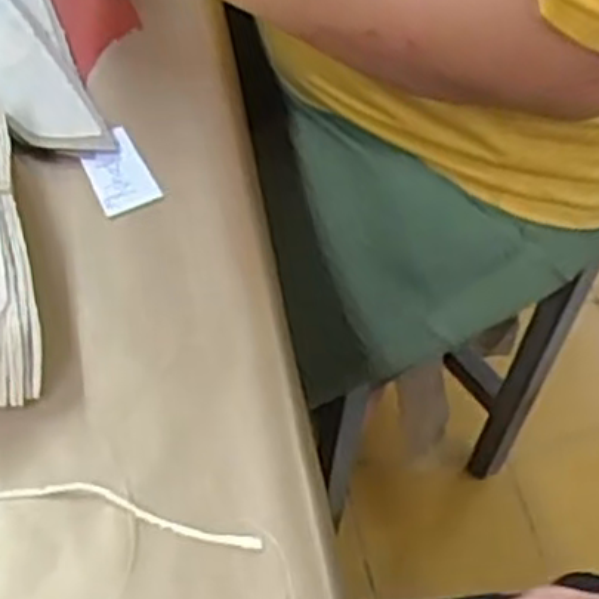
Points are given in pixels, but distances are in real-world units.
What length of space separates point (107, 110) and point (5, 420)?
18.0cm

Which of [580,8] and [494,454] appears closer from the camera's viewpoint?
[580,8]

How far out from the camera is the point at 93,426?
15.93 inches

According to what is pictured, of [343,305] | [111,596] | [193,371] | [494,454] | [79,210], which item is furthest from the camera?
[494,454]

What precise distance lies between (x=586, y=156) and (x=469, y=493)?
2.069 feet

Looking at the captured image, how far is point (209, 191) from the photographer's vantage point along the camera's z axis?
1.603 ft

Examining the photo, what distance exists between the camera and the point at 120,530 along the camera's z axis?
37.8 centimetres

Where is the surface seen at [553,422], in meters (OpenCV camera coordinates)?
(0.307, 0.150, 1.276)

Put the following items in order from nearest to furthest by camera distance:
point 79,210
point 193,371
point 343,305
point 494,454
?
point 193,371 → point 79,210 → point 343,305 → point 494,454

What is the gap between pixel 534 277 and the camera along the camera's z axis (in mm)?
687

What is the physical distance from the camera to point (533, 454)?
1248 millimetres

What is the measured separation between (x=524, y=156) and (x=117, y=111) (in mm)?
261

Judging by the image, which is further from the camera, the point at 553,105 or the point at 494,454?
the point at 494,454

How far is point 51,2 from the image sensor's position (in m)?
0.56

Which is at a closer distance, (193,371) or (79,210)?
(193,371)

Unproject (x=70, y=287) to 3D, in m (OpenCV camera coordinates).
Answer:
(-0.100, -0.005, 0.440)

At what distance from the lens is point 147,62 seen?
54.2cm

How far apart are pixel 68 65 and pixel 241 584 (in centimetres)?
29.1

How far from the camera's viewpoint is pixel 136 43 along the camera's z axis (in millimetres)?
551

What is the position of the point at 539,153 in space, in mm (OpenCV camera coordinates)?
(144, -89, 639)

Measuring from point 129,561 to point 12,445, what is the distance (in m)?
0.07

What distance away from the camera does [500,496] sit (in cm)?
120.8

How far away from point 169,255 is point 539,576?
857mm
